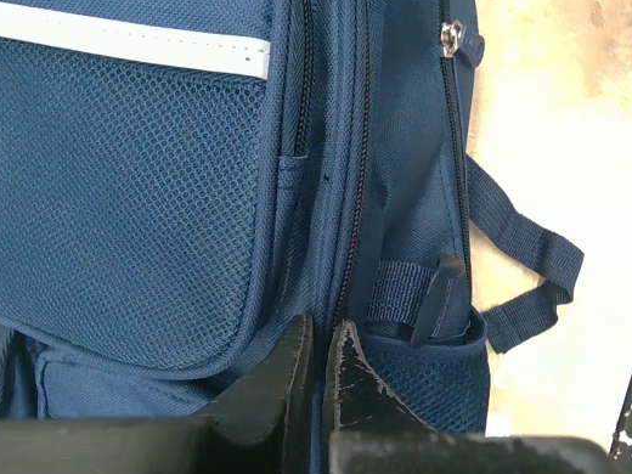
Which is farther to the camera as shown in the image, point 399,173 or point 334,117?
point 399,173

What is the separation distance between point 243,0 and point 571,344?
0.798ft

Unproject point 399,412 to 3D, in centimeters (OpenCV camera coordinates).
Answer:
(1.5, 3.1, 8.1)

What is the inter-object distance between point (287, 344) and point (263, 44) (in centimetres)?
7.6

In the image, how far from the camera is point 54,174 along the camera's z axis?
14.6 cm

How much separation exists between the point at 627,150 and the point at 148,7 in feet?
0.805

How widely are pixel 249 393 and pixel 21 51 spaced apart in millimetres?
124

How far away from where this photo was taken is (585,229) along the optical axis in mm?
254

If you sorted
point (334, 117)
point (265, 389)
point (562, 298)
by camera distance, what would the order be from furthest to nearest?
point (562, 298) → point (334, 117) → point (265, 389)

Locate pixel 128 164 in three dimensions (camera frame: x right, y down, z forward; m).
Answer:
(-0.052, -0.020, 0.136)

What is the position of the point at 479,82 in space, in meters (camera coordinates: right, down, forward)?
(0.094, -0.089, 0.268)

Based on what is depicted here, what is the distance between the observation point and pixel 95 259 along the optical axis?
145 mm

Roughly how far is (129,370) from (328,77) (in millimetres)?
104

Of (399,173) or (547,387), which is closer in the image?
(399,173)

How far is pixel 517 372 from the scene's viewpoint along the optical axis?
10.43 inches

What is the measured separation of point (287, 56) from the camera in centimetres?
12.3

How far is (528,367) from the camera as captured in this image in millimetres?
263

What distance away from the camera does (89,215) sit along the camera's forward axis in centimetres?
14.4

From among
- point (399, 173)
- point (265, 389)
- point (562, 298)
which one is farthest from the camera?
point (562, 298)

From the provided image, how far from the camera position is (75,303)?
149 mm

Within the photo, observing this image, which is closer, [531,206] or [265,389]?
[265,389]

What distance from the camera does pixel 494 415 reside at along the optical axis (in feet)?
0.883

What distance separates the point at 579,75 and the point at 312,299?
0.219 m
